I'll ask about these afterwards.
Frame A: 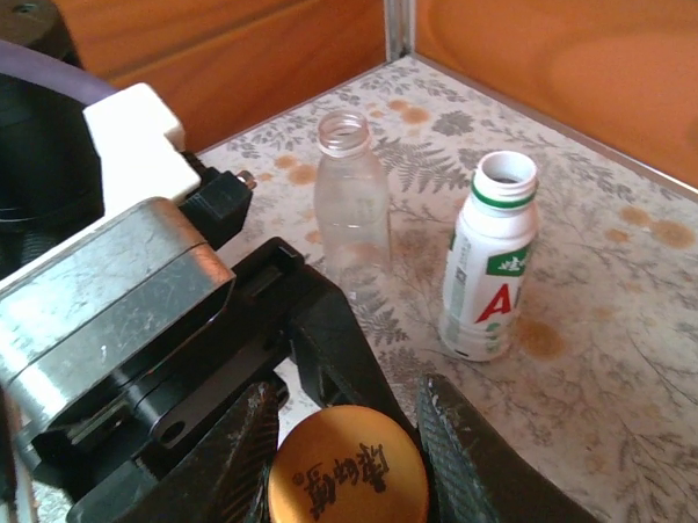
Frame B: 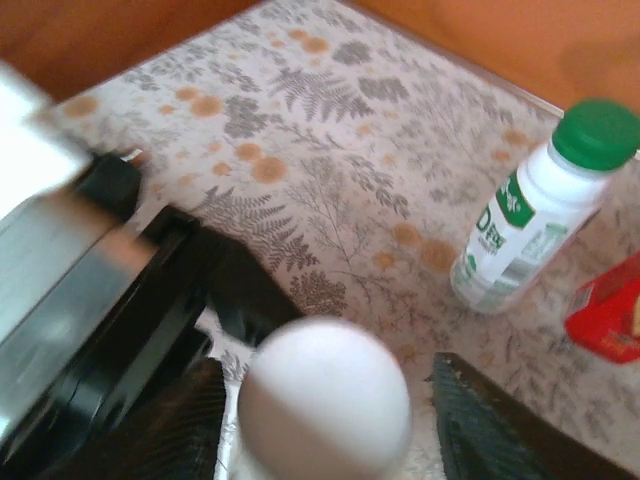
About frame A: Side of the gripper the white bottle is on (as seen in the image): right
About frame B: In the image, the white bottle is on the right.
